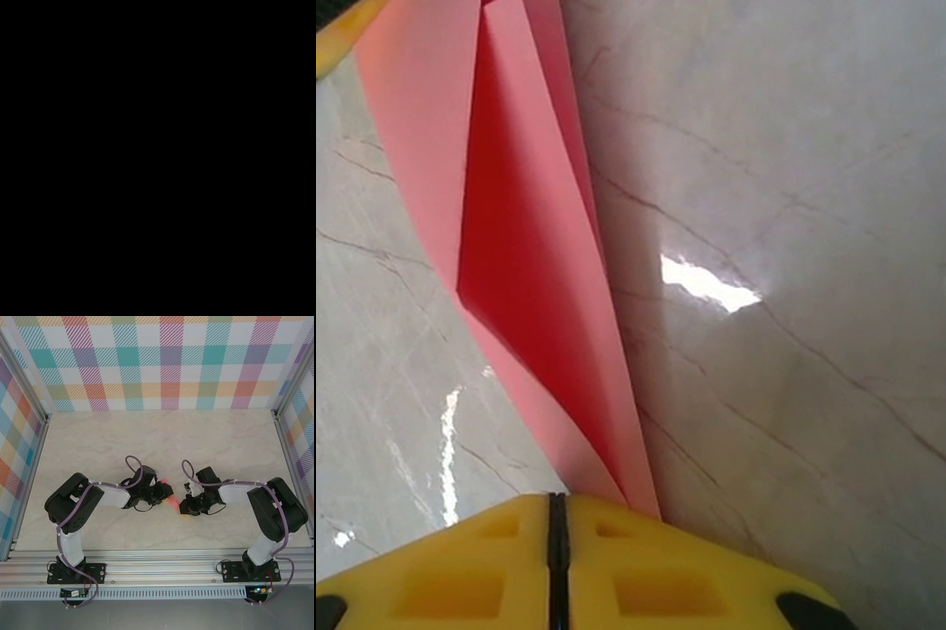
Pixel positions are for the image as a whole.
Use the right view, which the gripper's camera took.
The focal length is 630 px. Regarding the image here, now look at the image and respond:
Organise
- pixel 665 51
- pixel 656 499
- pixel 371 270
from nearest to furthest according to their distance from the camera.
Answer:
pixel 665 51
pixel 656 499
pixel 371 270

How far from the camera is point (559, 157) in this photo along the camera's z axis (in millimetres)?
70

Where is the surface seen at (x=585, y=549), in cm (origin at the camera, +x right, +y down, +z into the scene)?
(-0.5, 2.7, 7.3)

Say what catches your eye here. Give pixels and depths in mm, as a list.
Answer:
- paper [527, 273]: 79 mm

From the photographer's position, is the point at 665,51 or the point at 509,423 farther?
the point at 509,423

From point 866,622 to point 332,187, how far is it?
0.339 feet

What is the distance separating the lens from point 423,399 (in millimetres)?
112

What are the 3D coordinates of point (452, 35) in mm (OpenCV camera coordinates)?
(-22, -34, 73)

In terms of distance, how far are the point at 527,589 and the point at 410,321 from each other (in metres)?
0.057

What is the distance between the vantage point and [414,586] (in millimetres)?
68

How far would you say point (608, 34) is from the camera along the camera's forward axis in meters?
0.064

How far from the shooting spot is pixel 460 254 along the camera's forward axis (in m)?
0.086

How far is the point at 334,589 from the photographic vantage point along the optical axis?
0.063 m

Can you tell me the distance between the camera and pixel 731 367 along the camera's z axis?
70 mm

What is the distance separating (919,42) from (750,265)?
0.024 meters

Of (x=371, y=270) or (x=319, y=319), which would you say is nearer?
(x=371, y=270)

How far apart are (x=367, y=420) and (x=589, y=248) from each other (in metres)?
0.083

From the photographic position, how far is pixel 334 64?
91mm
